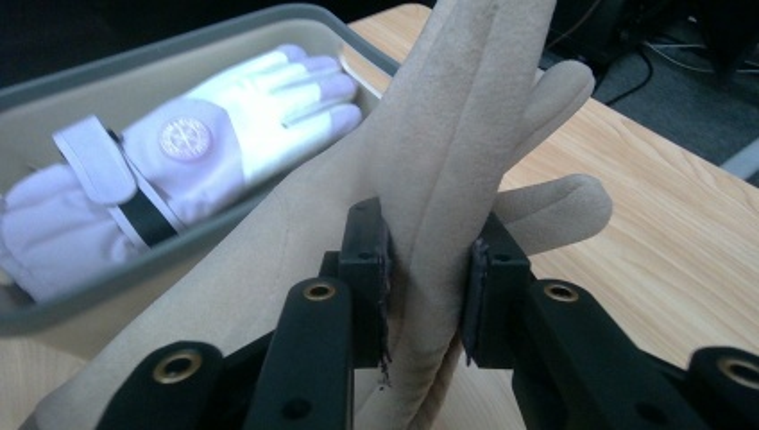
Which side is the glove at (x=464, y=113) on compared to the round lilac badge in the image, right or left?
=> right
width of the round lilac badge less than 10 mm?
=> No.
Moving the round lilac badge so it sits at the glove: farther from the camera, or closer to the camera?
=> closer
